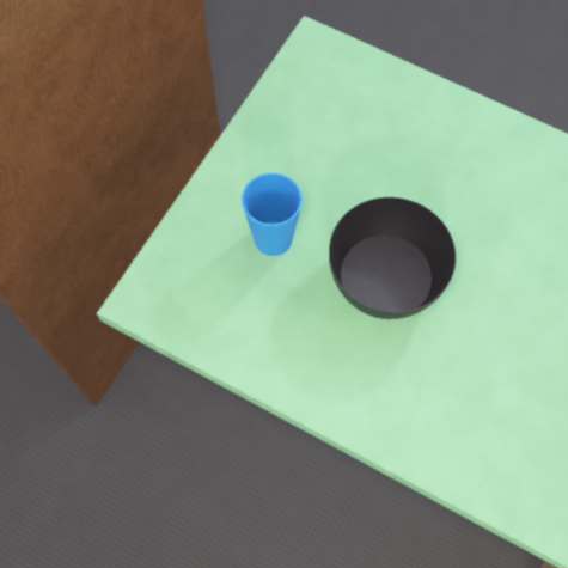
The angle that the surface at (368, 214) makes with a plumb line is 13 degrees.
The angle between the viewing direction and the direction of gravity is 23 degrees.
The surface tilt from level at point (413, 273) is 0 degrees.
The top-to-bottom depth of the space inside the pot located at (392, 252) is 3 inches.
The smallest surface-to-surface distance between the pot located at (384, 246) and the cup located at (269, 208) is 2 inches.
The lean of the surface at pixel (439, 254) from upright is 18 degrees.
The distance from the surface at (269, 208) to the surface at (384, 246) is 6 inches.
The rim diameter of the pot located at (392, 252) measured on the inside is 6 inches.
